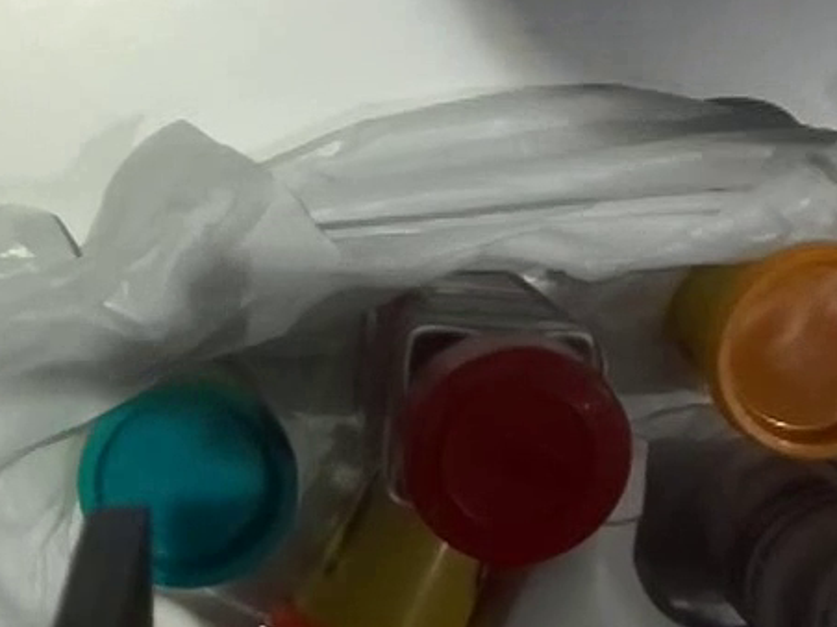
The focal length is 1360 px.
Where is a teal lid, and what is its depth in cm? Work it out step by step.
Pixel: (187, 483)
Opposite edges: (118, 405), (273, 556)
Span in pixels = sqrt((273 - 118)^2 + (556 - 405)^2) = 216 px
True span: about 5.1 cm
Depth = focal length * true span / span in pixels = 1360 * 5.1 / 216 = 32.1 cm
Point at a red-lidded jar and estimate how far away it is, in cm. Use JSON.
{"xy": [517, 454], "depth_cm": 28.1}
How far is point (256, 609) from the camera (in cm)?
36.1
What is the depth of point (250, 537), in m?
0.316
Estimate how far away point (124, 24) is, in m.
0.344
